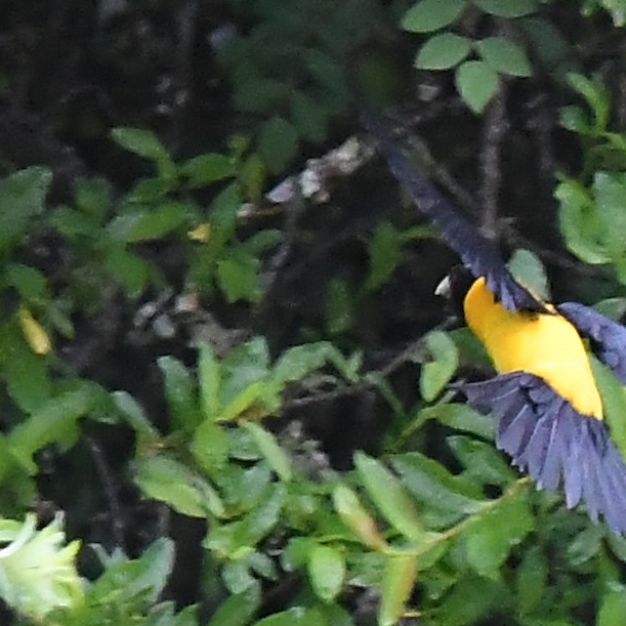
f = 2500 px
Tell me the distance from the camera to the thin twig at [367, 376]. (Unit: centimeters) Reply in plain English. The thin twig at [367, 376] sits about 103.2 cm away.
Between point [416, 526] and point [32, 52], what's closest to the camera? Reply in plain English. Point [416, 526] is closer.
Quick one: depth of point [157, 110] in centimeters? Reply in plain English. 117.6 cm from the camera.
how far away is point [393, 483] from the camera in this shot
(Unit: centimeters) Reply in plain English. Depth: 94.0 cm.
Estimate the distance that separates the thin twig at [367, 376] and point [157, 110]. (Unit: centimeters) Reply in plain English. Straight line: 21.9 cm.
